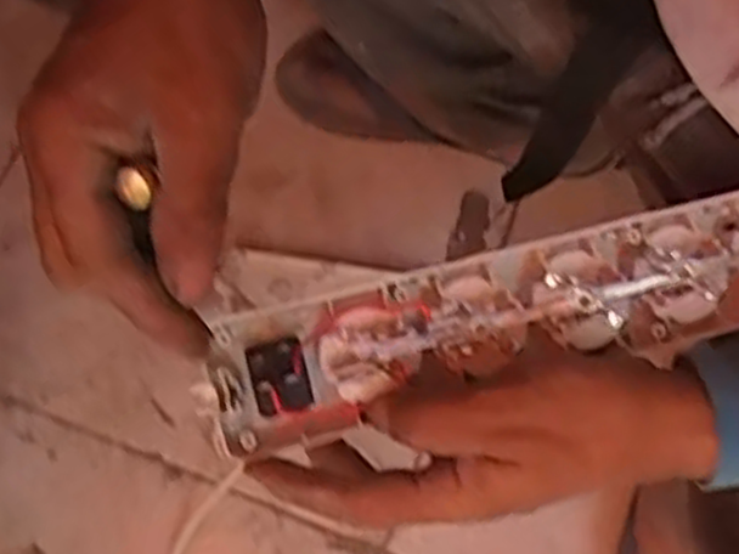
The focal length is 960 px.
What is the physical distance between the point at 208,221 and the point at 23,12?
0.583m

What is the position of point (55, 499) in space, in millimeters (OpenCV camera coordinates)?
(-237, 168, 736)

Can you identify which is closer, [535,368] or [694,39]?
[535,368]

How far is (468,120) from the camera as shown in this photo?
2.322 ft

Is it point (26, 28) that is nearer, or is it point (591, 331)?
point (591, 331)

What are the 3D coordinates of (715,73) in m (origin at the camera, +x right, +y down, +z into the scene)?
(0.152, -0.090, 0.415)

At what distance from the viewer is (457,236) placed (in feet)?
2.511

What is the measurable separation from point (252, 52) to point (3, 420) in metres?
0.536

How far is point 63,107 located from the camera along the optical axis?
284 mm

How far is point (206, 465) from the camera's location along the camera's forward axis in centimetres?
73.0

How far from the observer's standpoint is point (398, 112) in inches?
30.66

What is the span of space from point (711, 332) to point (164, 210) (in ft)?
0.768

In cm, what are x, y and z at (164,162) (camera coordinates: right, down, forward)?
(-6.3, -3.5, 29.9)

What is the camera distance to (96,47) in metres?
0.283

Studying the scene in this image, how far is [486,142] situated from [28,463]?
42.7 centimetres

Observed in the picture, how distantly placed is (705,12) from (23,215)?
574 mm

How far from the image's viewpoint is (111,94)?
11.30 inches

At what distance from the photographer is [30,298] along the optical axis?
772 mm

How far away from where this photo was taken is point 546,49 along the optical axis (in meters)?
0.496

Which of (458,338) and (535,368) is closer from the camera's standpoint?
(535,368)

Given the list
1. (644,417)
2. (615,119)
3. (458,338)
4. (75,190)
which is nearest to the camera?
(75,190)

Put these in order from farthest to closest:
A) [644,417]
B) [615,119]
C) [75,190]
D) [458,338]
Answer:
[615,119], [458,338], [644,417], [75,190]

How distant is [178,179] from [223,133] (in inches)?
0.81
